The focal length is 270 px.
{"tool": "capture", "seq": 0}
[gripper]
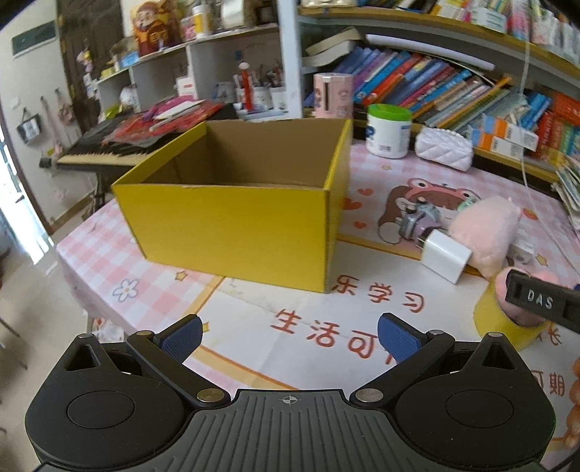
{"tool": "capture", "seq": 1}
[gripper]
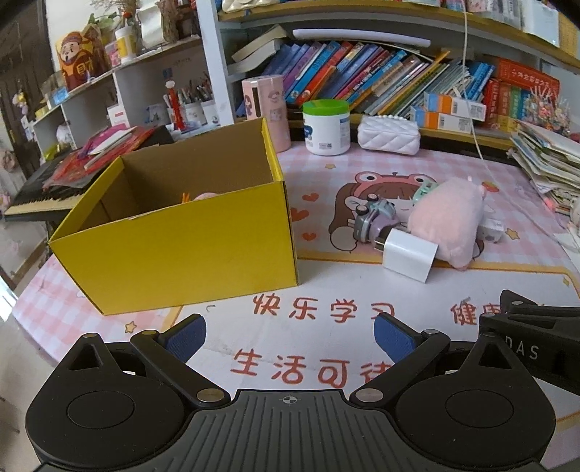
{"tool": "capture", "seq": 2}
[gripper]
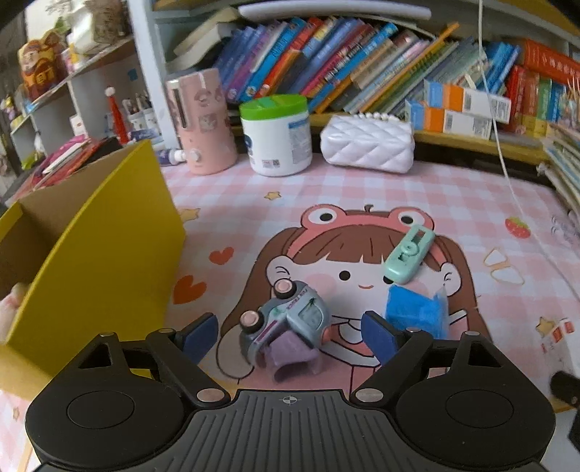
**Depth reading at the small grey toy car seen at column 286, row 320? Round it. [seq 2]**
It's about 15 cm away.

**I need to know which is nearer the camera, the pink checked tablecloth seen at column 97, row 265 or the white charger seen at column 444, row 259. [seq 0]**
The white charger is closest.

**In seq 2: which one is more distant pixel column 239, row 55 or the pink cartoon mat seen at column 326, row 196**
Pixel column 239, row 55 is further away.

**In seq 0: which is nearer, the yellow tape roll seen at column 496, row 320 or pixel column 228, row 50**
The yellow tape roll seen at column 496, row 320 sits closer.

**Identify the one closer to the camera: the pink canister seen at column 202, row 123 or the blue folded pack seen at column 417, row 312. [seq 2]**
the blue folded pack

